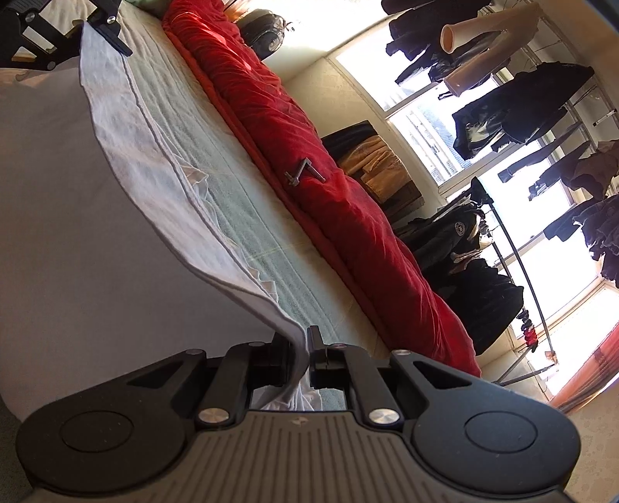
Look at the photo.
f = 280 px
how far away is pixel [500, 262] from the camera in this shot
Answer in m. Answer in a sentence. The camera is 1.92 m from pixel [500, 262].
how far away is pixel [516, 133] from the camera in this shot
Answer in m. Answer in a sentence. The camera is 0.98 m from pixel [516, 133].
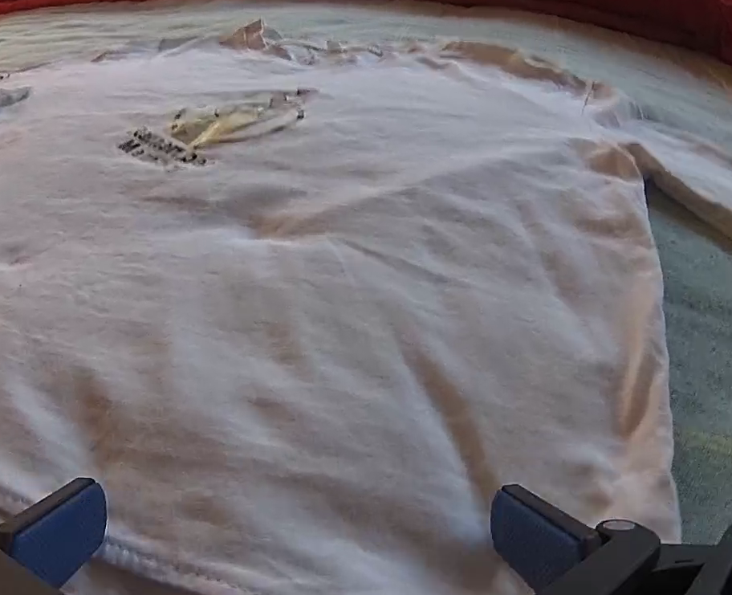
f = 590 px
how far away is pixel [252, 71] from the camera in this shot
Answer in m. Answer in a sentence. The camera is 0.43 m from pixel [252, 71].
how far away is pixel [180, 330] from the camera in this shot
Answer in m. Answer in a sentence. The camera is 0.20 m from pixel [180, 330].
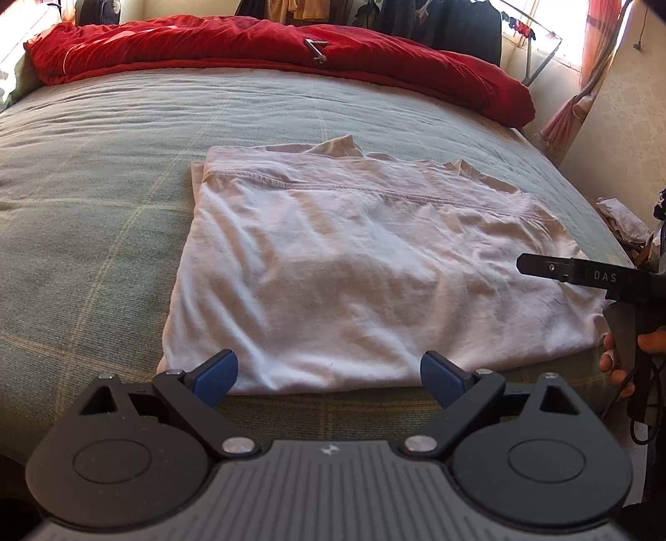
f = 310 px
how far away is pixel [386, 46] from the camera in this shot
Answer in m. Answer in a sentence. The camera is 0.64 m from pixel [386, 46].
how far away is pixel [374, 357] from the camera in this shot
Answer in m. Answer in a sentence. The camera is 0.18 m from pixel [374, 357].
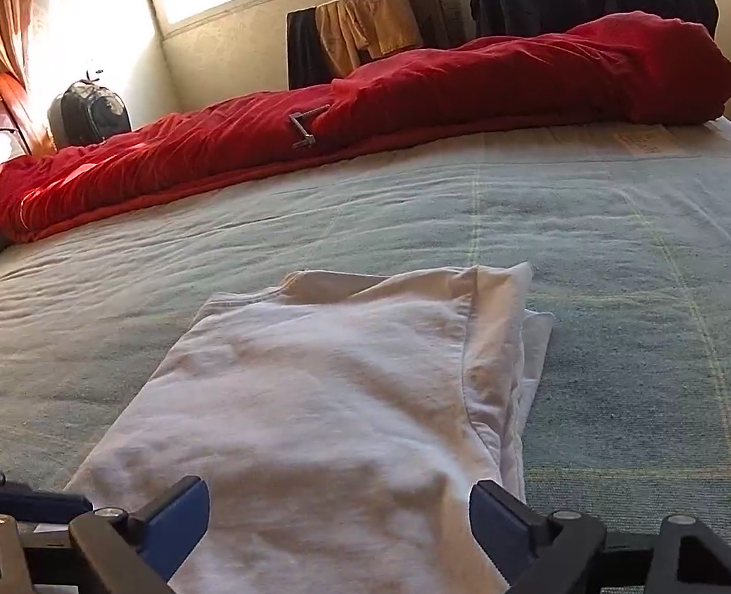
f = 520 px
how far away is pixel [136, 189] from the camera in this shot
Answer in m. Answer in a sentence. The camera is 1.02 m from pixel [136, 189].
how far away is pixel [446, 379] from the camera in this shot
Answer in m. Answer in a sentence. The camera is 0.25 m from pixel [446, 379].
